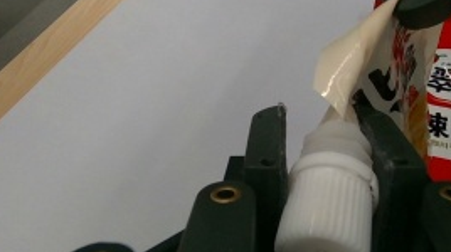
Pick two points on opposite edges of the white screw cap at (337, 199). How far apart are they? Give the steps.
Physical size ≈ 1.9 cm
Opposite edges: (290, 189), (374, 207)
Size in pixels = √((374 − 290)² + (207 − 189)²) = 86 px
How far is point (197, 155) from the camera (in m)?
0.308
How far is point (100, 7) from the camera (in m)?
0.460
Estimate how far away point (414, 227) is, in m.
0.076
